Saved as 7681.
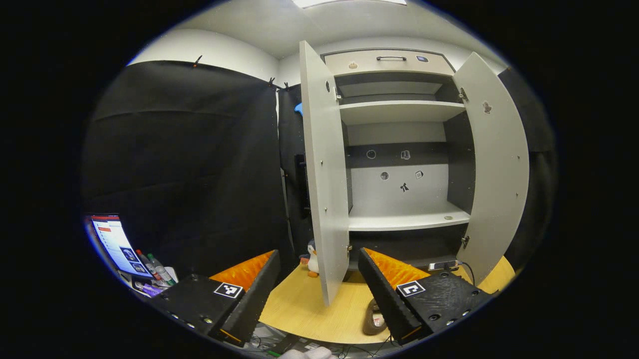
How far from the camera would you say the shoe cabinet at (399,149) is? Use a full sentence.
Along the camera's viewing axis, the shoe cabinet at (399,149) is 60.2 cm out.

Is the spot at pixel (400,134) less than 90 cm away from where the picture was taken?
Yep

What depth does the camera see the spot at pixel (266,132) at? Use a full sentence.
From the lens, the spot at pixel (266,132) is about 95.6 cm away.

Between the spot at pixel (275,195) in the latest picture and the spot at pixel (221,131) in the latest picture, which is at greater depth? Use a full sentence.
From the camera's viewpoint, the farther of the spot at pixel (275,195) in the latest picture and the spot at pixel (221,131) in the latest picture is the spot at pixel (275,195) in the latest picture.

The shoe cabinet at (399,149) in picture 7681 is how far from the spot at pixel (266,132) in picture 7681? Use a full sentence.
A string stretched from the spot at pixel (266,132) in picture 7681 to the shoe cabinet at (399,149) in picture 7681 would measure 79.5 cm.

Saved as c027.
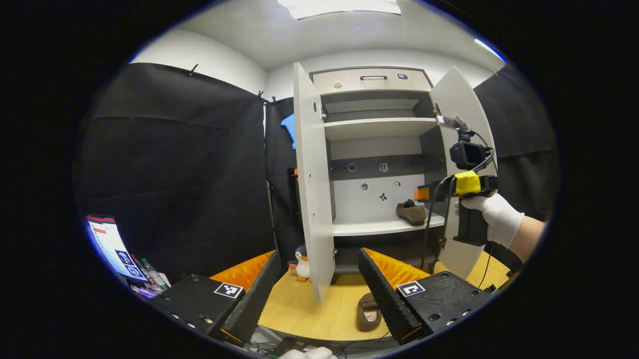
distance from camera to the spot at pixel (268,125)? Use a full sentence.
The camera is separated from the spot at pixel (268,125) by 107.9 cm.

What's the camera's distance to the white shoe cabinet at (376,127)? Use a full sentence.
The distance from the camera to the white shoe cabinet at (376,127) is 51.9 cm.

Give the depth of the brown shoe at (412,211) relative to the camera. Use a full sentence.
Measured from the camera, the brown shoe at (412,211) is 49.7 cm away.

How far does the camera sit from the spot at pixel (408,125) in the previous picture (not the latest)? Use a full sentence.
The photo places the spot at pixel (408,125) in the previous picture (not the latest) at a depth of 57.2 cm.

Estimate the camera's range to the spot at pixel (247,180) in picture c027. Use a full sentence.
In camera coordinates, the spot at pixel (247,180) in picture c027 has a depth of 94.4 cm.

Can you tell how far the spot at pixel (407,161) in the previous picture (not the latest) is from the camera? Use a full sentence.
The spot at pixel (407,161) in the previous picture (not the latest) appears at a camera distance of 60.0 cm.

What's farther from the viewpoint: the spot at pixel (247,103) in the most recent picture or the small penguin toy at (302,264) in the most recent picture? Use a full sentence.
As for the spot at pixel (247,103) in the most recent picture and the small penguin toy at (302,264) in the most recent picture, the farther away is the spot at pixel (247,103) in the most recent picture.

